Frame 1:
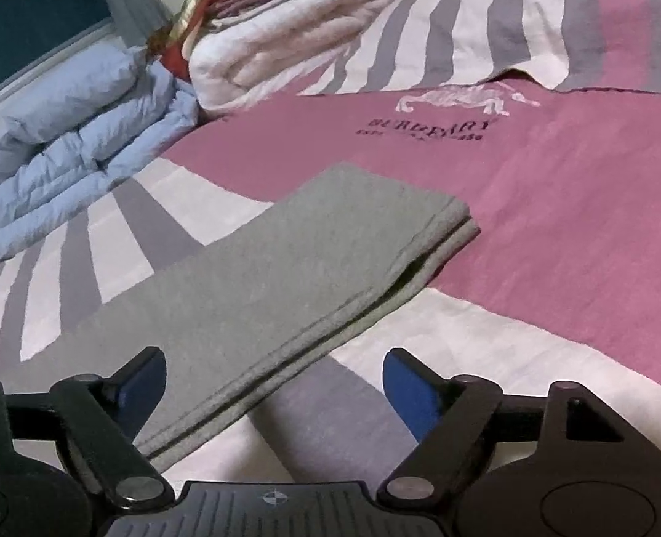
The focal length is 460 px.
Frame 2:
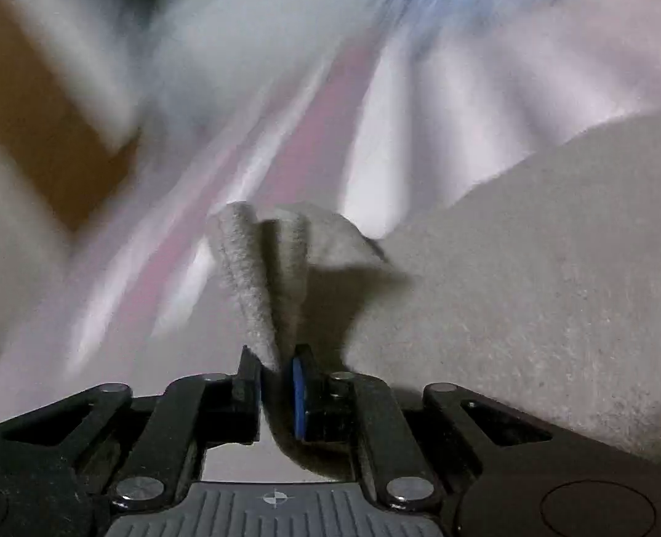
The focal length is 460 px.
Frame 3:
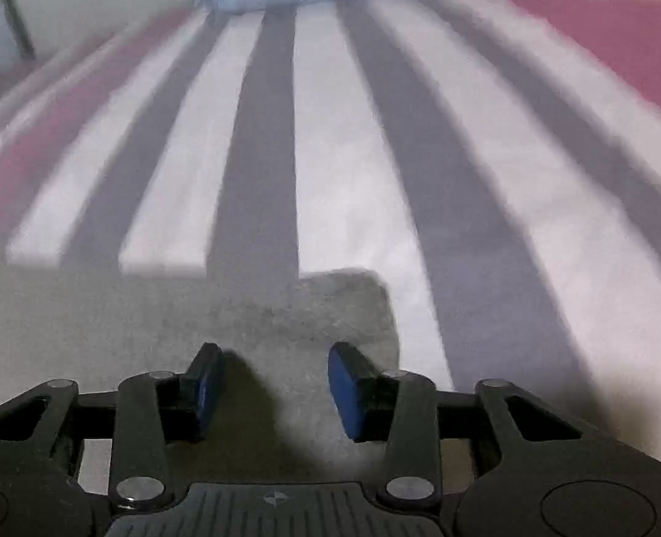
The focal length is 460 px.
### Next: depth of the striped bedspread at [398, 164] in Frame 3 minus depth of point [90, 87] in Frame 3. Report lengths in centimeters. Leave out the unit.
-25.7

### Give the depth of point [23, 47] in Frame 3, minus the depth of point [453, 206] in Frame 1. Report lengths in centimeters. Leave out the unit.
97.9

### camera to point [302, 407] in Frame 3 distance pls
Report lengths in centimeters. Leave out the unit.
13.3

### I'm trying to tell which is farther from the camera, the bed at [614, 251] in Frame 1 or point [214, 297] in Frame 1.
point [214, 297] in Frame 1

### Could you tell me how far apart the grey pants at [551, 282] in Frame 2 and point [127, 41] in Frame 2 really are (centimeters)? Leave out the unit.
175.0

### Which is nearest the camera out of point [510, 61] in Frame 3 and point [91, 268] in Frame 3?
point [91, 268] in Frame 3

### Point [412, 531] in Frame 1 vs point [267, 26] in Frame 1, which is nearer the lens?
point [412, 531] in Frame 1

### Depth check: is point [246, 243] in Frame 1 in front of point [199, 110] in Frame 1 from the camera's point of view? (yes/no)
Yes

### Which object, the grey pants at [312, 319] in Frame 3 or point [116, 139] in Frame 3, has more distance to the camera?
point [116, 139] in Frame 3

